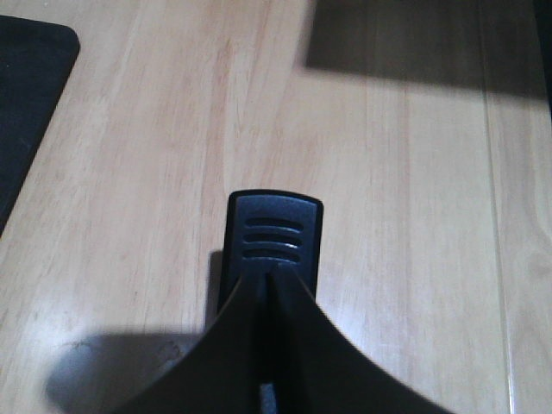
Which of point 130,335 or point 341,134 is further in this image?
point 341,134

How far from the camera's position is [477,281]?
0.218m

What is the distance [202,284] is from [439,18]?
0.229 meters

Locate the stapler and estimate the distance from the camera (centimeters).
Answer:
[274, 226], 12.8 centimeters

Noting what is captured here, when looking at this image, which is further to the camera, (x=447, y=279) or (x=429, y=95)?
(x=429, y=95)

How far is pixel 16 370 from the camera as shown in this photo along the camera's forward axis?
196mm

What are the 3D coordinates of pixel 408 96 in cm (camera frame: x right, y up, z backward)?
(8.6, 5.8, -25.9)

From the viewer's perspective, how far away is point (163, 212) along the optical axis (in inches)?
8.96

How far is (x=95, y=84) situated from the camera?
0.252 metres

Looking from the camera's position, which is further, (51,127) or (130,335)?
(51,127)

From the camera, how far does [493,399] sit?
199mm

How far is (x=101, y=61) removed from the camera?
258 millimetres

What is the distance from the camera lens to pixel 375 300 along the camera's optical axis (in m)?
0.213

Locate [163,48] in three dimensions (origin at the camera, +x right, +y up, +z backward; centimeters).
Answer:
(-6.2, 8.8, -26.5)

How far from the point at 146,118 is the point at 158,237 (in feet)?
0.230

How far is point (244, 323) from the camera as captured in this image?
87 millimetres

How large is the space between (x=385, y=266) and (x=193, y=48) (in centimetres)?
17.2

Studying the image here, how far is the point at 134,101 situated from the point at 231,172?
2.81 inches
